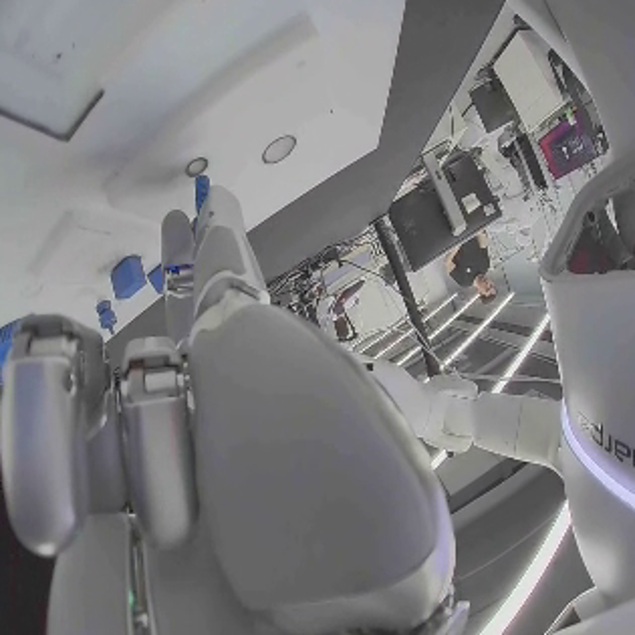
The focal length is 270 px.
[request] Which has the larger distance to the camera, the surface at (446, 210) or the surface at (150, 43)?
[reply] the surface at (446, 210)
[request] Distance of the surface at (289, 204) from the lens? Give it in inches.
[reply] 10.4 in
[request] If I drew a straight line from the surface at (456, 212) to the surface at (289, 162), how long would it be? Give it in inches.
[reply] 51.2 in
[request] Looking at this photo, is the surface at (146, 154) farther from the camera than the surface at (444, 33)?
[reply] no
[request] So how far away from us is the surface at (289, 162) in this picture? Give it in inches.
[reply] 6.9 in
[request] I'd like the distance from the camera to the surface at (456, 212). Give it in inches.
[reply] 47.9 in
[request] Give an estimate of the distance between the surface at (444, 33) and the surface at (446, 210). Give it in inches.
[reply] 49.8 in
